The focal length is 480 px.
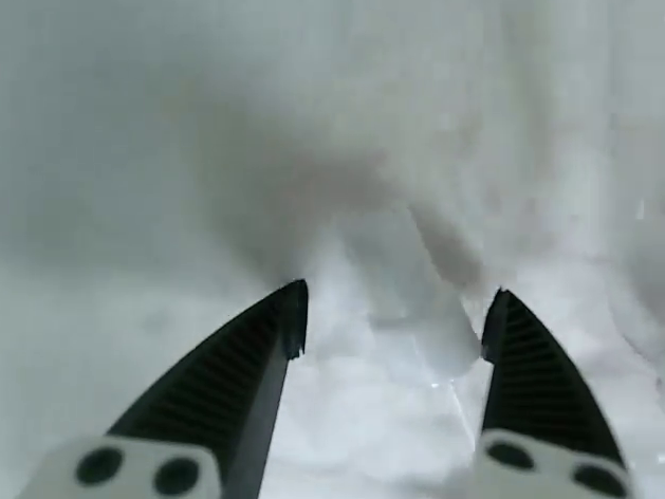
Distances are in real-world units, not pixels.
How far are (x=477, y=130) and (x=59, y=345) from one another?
14.0 cm

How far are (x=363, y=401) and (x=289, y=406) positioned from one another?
0.083 feet

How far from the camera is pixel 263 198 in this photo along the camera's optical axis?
0.444 ft

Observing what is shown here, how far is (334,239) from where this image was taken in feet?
0.462

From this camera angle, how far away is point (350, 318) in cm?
15.1

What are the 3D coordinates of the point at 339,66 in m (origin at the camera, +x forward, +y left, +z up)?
(0.122, -0.002, 0.047)

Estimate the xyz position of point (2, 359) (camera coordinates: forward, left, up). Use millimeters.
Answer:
(150, 102, -34)

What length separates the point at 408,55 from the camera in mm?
122

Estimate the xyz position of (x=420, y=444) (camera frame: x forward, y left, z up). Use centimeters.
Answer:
(17.0, -3.1, -6.9)

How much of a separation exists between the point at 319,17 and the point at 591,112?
0.076m

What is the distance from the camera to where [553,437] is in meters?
0.081

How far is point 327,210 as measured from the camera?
0.137 m

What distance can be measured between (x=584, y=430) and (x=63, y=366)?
0.145 metres

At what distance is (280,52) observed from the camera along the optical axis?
120 mm

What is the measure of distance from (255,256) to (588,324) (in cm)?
10.9

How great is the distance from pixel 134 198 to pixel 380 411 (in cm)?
10.5

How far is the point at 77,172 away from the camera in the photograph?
0.130 meters

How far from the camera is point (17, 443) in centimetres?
16.0

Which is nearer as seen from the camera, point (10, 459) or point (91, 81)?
point (91, 81)
